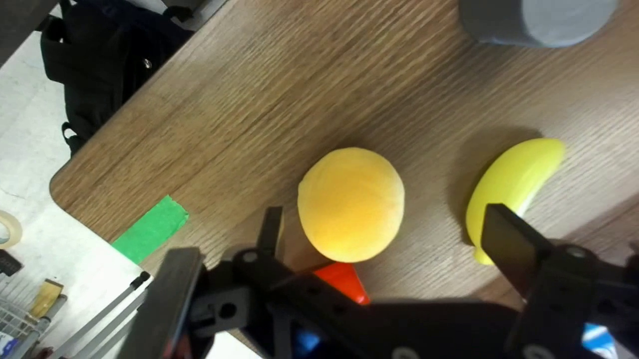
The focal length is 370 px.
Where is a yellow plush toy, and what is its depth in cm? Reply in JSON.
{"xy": [351, 186], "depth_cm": 20.7}
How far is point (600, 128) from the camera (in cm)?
25.1
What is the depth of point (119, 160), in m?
0.238
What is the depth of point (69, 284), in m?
1.109
